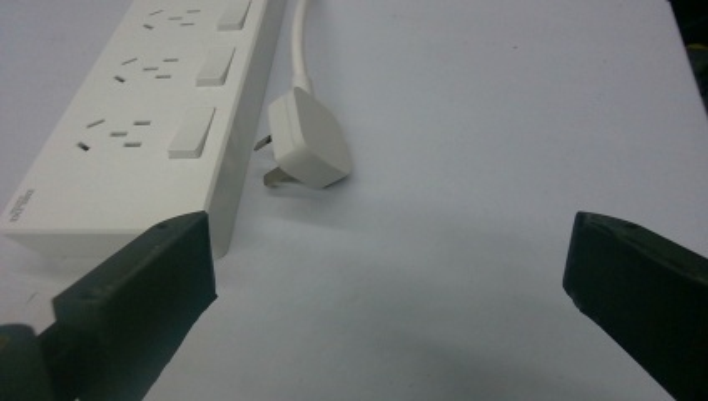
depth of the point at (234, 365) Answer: Maybe 13.2 cm.
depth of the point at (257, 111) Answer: Maybe 19.5 cm.
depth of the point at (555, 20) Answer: Maybe 23.0 cm.
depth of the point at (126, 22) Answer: Maybe 22.0 cm.
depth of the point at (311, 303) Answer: Maybe 14.3 cm.
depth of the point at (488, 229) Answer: Maybe 15.5 cm.
